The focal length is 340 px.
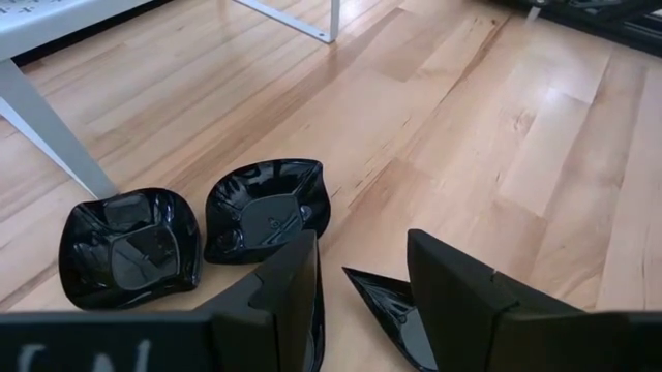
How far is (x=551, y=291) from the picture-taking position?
247 millimetres

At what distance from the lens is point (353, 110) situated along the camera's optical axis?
355mm

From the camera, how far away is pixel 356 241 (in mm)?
264

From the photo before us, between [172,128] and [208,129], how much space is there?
35 millimetres

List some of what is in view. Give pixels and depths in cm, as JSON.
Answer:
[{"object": "pointed black plate", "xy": [385, 310], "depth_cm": 21.7}]

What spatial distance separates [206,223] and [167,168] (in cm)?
8.8

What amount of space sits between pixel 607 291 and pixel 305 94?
1.052ft

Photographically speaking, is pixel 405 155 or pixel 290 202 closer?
pixel 290 202

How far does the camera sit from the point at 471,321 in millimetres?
66

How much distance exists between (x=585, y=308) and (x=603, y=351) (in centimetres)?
26.4

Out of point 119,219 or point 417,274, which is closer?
point 417,274

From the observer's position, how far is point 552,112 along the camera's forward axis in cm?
37.3

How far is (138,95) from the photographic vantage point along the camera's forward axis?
35.2cm

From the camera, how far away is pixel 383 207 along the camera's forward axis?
0.284 metres

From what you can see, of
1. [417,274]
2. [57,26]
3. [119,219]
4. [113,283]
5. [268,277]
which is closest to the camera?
[268,277]

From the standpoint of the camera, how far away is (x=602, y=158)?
33.4cm

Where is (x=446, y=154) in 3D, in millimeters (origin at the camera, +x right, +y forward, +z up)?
(109, 324, 34)

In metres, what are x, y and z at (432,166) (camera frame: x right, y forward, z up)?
(0.093, 0.314, 0.021)
